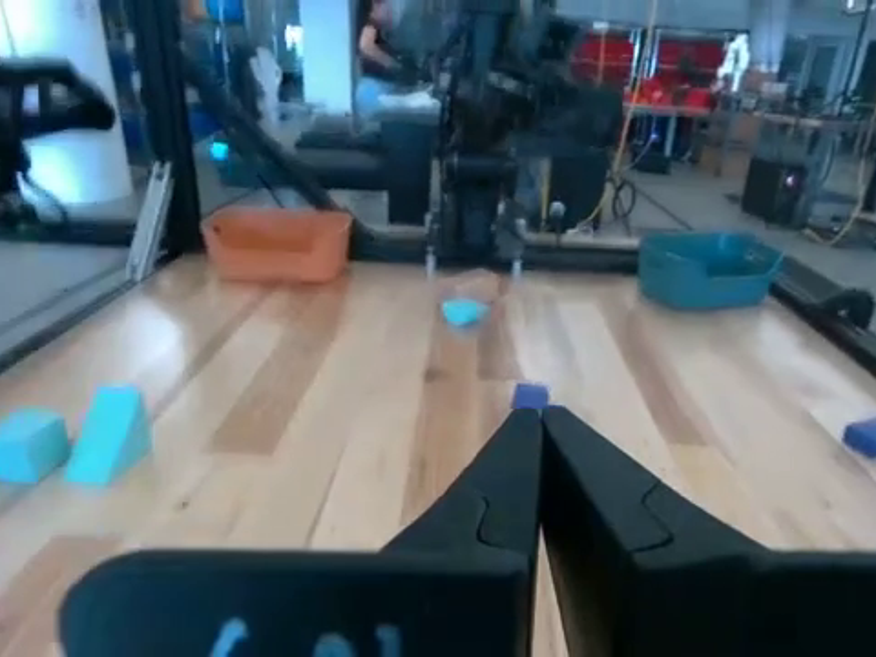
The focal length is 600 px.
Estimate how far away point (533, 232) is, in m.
0.796
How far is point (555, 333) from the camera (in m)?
0.580
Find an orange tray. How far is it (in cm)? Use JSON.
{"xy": [267, 254], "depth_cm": 64.0}
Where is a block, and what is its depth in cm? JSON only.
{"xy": [24, 446], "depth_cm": 33.0}
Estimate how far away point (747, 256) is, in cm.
72.2
